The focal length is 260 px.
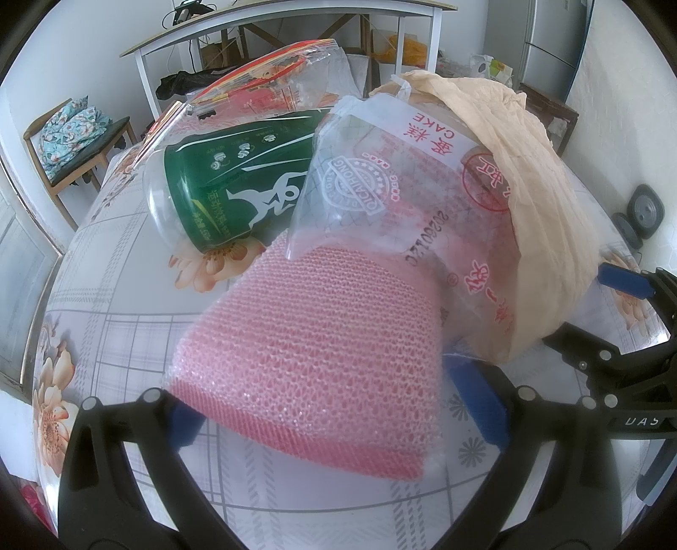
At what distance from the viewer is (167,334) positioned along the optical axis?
0.11 metres

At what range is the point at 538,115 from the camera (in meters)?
1.03

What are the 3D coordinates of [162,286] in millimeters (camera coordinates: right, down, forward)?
(-104, 7, 125)

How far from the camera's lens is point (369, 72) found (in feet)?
3.87

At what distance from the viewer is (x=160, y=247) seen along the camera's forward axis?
142 millimetres

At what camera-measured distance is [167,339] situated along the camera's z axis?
107 millimetres

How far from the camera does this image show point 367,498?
0.07 m

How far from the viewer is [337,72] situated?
1109 mm

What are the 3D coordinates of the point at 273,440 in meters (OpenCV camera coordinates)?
(-0.016, 0.039, 0.051)

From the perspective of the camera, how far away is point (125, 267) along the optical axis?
132 mm

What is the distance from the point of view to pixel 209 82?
2.714ft

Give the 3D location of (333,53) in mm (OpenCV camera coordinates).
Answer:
(-46, -1207, 1047)
